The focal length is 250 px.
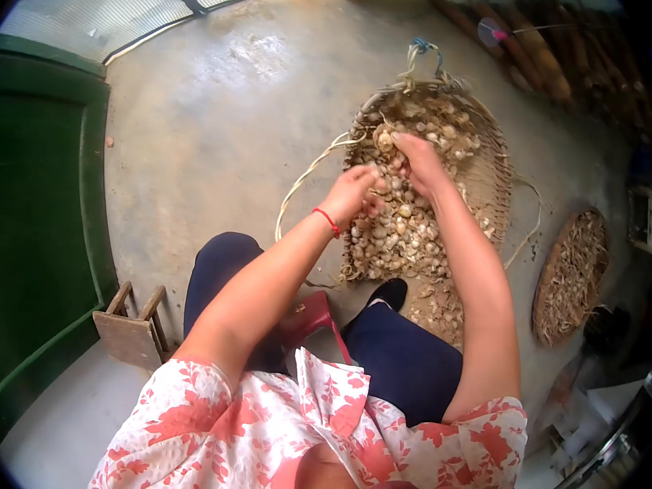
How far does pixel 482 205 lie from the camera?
1.759ft

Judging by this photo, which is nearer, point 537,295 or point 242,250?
point 242,250

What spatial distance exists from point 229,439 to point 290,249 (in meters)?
0.241

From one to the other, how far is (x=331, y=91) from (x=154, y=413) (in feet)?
2.086

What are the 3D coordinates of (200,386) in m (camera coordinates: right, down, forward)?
(-0.111, 0.128, 0.178)

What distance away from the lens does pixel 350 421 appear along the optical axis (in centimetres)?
19.6

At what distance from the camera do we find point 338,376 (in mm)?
259

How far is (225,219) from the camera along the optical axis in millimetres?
589

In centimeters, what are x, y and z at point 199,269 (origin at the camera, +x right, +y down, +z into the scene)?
(-19.6, 3.9, 35.6)

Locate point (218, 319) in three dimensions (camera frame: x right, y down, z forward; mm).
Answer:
(-125, 88, 265)

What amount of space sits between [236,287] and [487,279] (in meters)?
0.328

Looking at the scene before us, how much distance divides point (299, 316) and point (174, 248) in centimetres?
39.4

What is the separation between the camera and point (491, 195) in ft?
1.698

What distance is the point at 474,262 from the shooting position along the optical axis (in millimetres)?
307

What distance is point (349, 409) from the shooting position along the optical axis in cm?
21.1

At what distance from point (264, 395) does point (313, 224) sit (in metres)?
0.226

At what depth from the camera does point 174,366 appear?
0.190 meters

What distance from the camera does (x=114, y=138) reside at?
1.629 ft

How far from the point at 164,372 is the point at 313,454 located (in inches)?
6.50
